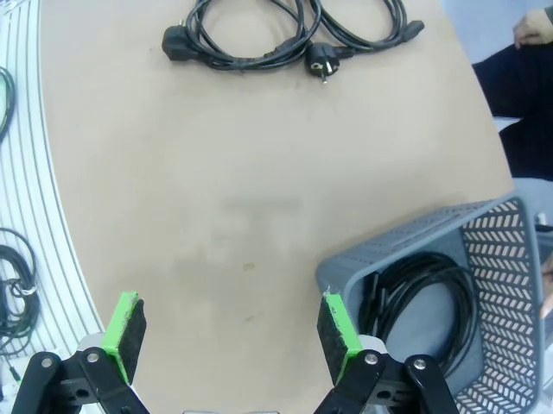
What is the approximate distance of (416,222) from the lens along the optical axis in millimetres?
332

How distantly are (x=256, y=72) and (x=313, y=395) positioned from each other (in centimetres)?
39.5

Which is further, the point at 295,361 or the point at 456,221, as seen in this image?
the point at 295,361

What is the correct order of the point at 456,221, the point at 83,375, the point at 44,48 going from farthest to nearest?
the point at 44,48
the point at 456,221
the point at 83,375

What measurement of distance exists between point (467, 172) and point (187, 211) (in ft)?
1.19

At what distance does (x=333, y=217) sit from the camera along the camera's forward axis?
34.9cm

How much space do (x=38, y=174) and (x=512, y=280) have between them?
730mm

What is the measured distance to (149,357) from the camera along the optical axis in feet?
1.06

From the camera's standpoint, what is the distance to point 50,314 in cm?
44.0

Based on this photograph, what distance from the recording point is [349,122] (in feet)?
1.16

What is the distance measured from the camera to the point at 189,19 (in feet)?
0.99

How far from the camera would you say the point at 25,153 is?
0.44 metres

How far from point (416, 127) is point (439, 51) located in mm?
139

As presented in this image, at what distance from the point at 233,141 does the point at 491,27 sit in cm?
181.8

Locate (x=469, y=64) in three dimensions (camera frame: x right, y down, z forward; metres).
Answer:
(0.294, -0.230, 0.377)

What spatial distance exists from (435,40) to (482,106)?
0.394ft

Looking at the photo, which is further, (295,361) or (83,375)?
(295,361)

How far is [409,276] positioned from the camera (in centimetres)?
32.8

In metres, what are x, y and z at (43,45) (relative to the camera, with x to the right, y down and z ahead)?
(-0.329, -0.240, 0.307)

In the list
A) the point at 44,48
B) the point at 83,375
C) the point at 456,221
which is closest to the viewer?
the point at 83,375

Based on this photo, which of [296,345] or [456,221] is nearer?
[456,221]

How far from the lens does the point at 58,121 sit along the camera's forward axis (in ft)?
1.02

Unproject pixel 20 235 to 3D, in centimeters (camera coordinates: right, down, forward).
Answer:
(-46.3, 3.7, 43.3)
